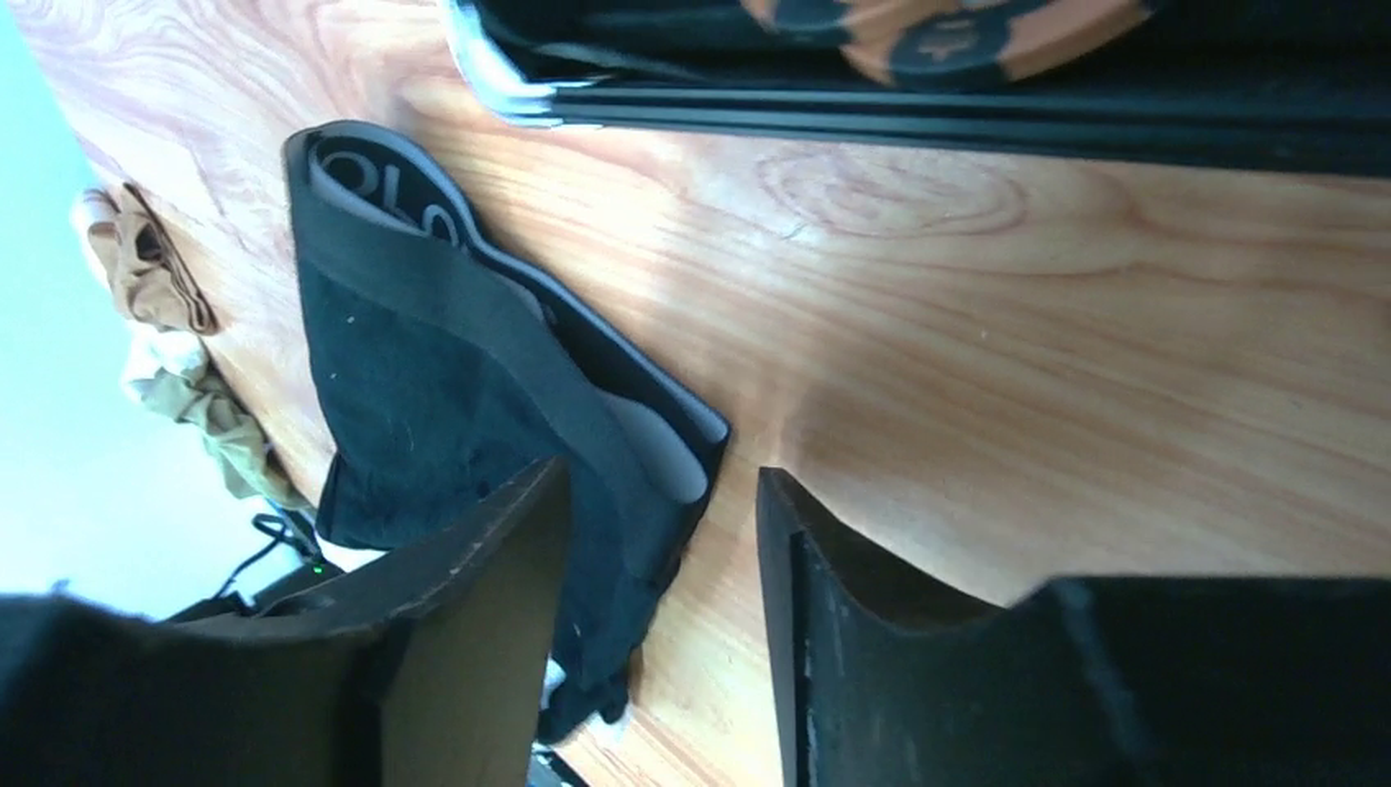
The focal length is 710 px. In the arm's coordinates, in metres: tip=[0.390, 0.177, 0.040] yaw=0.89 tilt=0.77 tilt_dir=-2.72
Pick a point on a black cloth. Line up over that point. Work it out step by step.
Black cloth: at (456, 381)
Where the gripper would land: (714, 435)
Offset right in the picture ≈ -0.091 m
Offset up in the picture ≈ -0.016 m (measured parallel to the ground, though from here the point appears above the landing spot)
Picture right, in the arm's axes = (cos(yaw), sin(yaw)) = (cos(0.89), sin(0.89)) = (0.629, 0.777)
Picture up, in the arm's axes = (-sin(yaw), cos(yaw)) = (-0.777, 0.629)
Move = offset right * picture right + offset up * picture up = -0.091 * (0.629, 0.777) + (-0.016) * (-0.777, 0.629) = (-0.045, -0.081) m
New position = tip + move = (0.390, 0.177) + (-0.045, -0.081) = (0.345, 0.096) m
Distance to move = sqrt((-0.045)^2 + (-0.081)^2) = 0.093 m
Lined up before the move (within 0.02 m)? 0.093 >= 0.02, so no
